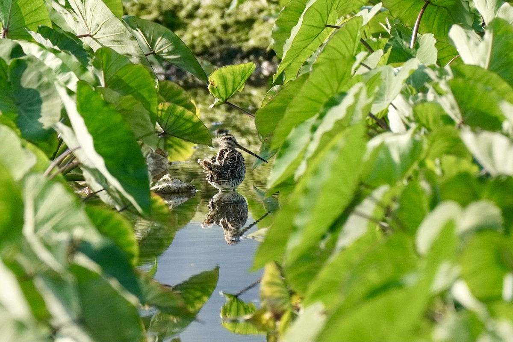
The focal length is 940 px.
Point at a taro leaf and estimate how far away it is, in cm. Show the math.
Pixel: (315, 195)
Edges: (255, 266), (362, 125)
Apparent size = √((362 - 255)² + (266 - 125)²) = 177 px
Physical size ≈ 23.9 cm
Depth = focal length × physical size / apparent size = 940 × 23.9 / 177 = 126.9 cm
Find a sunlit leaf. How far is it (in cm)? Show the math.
Pixel: (108, 145)
Edges: (79, 82), (148, 210)
Apparent size = √((148 - 79)² + (210 - 82)²) = 145 px
Physical size ≈ 22.6 cm
Depth = focal length × physical size / apparent size = 940 × 22.6 / 145 = 146.5 cm
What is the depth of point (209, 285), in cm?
160.9
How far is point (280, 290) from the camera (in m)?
1.526
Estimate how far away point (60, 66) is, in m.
1.774
